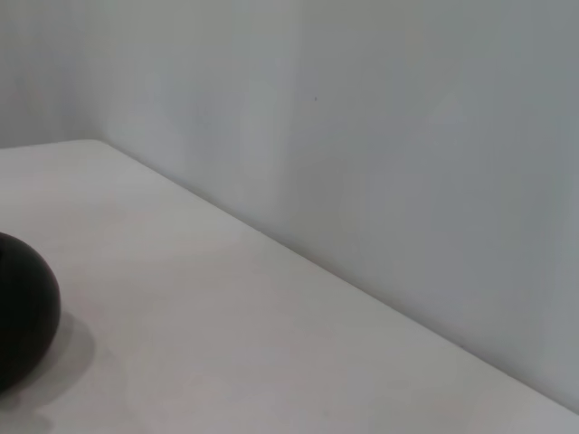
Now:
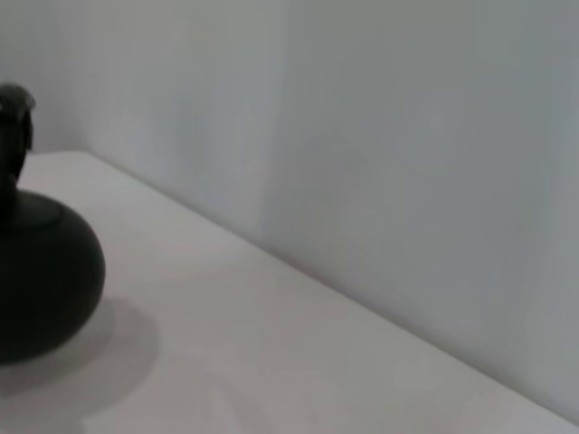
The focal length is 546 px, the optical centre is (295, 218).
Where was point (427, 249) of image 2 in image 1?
[440, 243]
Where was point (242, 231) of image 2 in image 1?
[255, 221]
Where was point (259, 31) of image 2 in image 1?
[273, 20]
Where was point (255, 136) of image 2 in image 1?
[268, 126]
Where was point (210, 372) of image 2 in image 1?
[222, 362]
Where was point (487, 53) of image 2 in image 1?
[504, 46]
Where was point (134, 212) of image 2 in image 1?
[148, 200]
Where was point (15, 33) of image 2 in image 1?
[30, 20]
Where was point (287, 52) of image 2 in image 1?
[301, 43]
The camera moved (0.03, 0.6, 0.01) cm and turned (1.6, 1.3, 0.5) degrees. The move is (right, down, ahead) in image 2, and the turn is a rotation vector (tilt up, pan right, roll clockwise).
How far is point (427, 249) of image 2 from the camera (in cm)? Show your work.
In image 1: (440, 243)
Lens distortion: small
Corrected for the turn = (440, 243) rotated by (-1.6, -1.3, -0.5) degrees = (427, 257)
Disparity in y = 257 - 249 = 8 px, too small to triangulate
Estimated depth ≈ 41.1 cm
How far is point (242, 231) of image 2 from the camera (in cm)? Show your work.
In image 1: (255, 221)
Lens distortion: small
Corrected for the turn = (255, 221) rotated by (-1.6, -1.3, -0.5) degrees = (243, 237)
Disparity in y = 237 - 231 = 6 px, too small to triangulate
Estimated depth ≈ 57.4 cm
